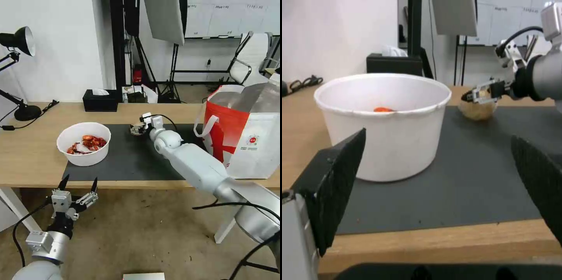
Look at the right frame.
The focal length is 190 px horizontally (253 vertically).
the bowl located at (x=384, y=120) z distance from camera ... 0.242 m
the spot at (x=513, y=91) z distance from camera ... 0.418 m
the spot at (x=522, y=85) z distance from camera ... 0.393 m
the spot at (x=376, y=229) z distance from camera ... 0.231 m
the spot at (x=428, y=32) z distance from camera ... 2.820 m
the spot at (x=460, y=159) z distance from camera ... 0.355 m
